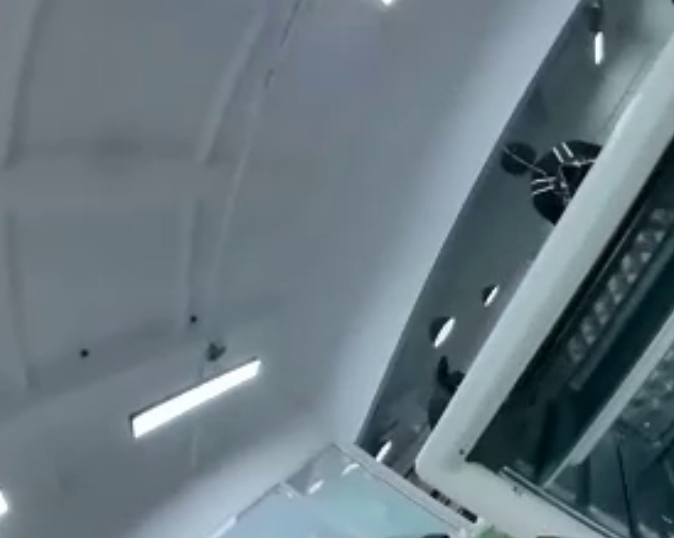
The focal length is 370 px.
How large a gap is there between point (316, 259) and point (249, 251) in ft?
2.64

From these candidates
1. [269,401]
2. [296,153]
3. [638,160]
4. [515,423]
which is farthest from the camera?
[269,401]

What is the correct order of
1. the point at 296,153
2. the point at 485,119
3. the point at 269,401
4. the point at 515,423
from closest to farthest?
the point at 515,423, the point at 485,119, the point at 296,153, the point at 269,401

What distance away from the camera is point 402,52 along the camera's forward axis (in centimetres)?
372.2

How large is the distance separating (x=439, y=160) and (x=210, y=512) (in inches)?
165.67

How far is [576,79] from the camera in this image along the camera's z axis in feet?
11.52

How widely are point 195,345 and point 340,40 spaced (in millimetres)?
3304

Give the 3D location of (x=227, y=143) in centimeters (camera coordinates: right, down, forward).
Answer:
(-97.3, -108.3, 346.2)

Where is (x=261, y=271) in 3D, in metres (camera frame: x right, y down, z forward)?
(-0.838, 0.019, 4.462)

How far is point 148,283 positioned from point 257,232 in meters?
1.19

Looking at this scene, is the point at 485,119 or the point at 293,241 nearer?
the point at 485,119

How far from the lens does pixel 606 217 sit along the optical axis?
0.17 metres

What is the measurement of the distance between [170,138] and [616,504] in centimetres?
347.1

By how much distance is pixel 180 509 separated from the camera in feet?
11.15

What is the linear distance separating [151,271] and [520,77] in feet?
12.18

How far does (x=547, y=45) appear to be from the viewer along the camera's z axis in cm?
298.9

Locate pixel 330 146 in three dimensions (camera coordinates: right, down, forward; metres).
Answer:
(-0.103, -1.312, 4.202)

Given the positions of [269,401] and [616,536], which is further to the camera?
[269,401]

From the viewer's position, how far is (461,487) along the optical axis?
215mm

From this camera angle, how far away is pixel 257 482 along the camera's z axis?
3.90 metres

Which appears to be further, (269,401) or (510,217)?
(269,401)

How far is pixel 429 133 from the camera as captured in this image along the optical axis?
12.240 feet

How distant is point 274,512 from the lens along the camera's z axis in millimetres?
3558
